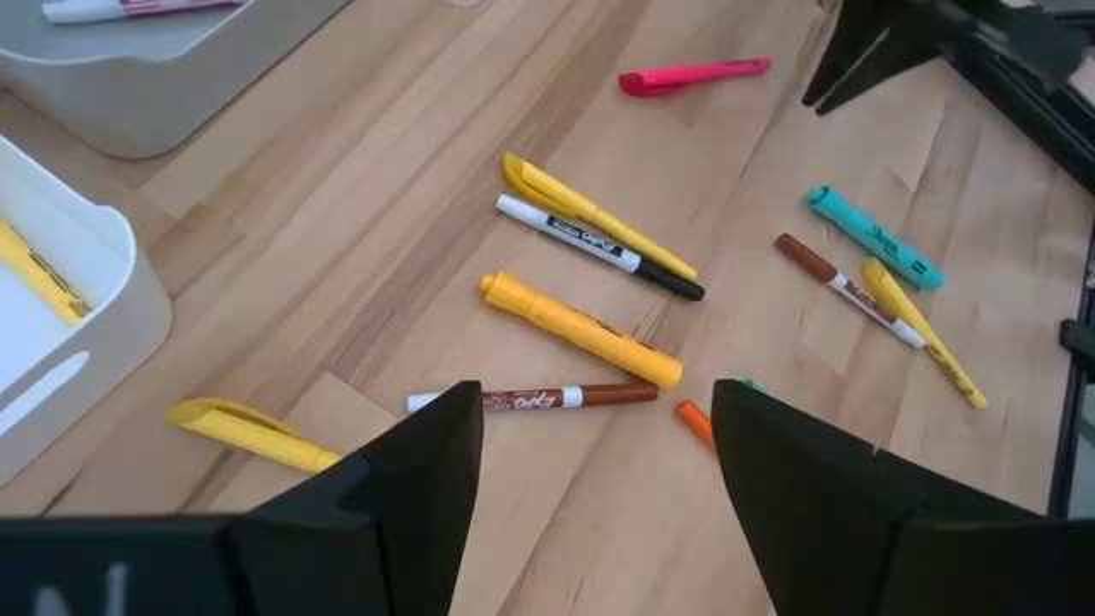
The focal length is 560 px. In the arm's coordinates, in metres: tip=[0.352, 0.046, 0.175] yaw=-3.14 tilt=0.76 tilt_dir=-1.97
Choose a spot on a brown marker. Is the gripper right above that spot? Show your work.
Brown marker: pixel (572, 396)
Going straight down, the gripper lands at: (447, 468)
Gap right in the image ~ 0.062 m
Gap up in the image ~ 0.038 m
Image right, in the arm's axes = (cos(yaw), sin(yaw)) = (cos(-3.14), sin(-3.14)) = (-1.000, -0.002)
Image up, in the arm's axes = (-sin(yaw), cos(yaw)) = (0.002, -1.000)
Move = gap right * image right + gap up * image up = 0.062 * (-1.000, -0.002) + 0.038 * (0.002, -1.000) = (-0.062, -0.038) m
Target = tip + move = (0.352, 0.046) + (-0.062, -0.038) = (0.290, 0.008) m
Distance to move = sqrt((-0.062)**2 + (-0.038)**2) = 0.073 m
Lined up (within 0.02 m)? 0.073 >= 0.02, so no
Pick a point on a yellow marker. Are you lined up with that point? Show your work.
Yellow marker: pixel (531, 180)
Going straight down, the gripper lands at: (447, 468)
Gap right in the image ~ 0.035 m
Gap up in the image ~ 0.159 m
Image right, in the arm's axes = (cos(yaw), sin(yaw)) = (cos(-3.14), sin(-3.14)) = (-1.000, -0.002)
Image up, in the arm's axes = (-sin(yaw), cos(yaw)) = (0.002, -1.000)
Move = gap right * image right + gap up * image up = 0.035 * (-1.000, -0.002) + 0.159 * (0.002, -1.000) = (-0.035, -0.159) m
Target = tip + move = (0.352, 0.046) + (-0.035, -0.159) = (0.317, -0.113) m
Distance to move = sqrt((-0.035)**2 + (-0.159)**2) = 0.163 m
Lined up (within 0.02 m)? 0.163 >= 0.02, so no
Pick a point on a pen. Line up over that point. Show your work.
Pen: pixel (522, 213)
Going straight down, the gripper lands at: (447, 468)
Gap right in the image ~ 0.031 m
Gap up in the image ~ 0.138 m
Image right, in the arm's axes = (cos(yaw), sin(yaw)) = (cos(-3.14), sin(-3.14)) = (-1.000, -0.002)
Image up, in the arm's axes = (-sin(yaw), cos(yaw)) = (0.002, -1.000)
Move = gap right * image right + gap up * image up = 0.031 * (-1.000, -0.002) + 0.138 * (0.002, -1.000) = (-0.031, -0.138) m
Target = tip + move = (0.352, 0.046) + (-0.031, -0.138) = (0.321, -0.092) m
Distance to move = sqrt((-0.031)**2 + (-0.138)**2) = 0.141 m
Lined up before moving (within 0.02 m)? 0.141 >= 0.02, so no
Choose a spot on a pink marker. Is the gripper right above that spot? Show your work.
Pink marker: pixel (656, 82)
Going straight down, the gripper lands at: (447, 468)
Gap right in the image ~ 0.119 m
Gap up in the image ~ 0.249 m
Image right, in the arm's axes = (cos(yaw), sin(yaw)) = (cos(-3.14), sin(-3.14)) = (-1.000, -0.002)
Image up, in the arm's axes = (-sin(yaw), cos(yaw)) = (0.002, -1.000)
Move = gap right * image right + gap up * image up = 0.119 * (-1.000, -0.002) + 0.249 * (0.002, -1.000) = (-0.119, -0.249) m
Target = tip + move = (0.352, 0.046) + (-0.119, -0.249) = (0.233, -0.203) m
Distance to move = sqrt((-0.119)**2 + (-0.249)**2) = 0.276 m
Lined up (within 0.02 m)? 0.276 >= 0.02, so no
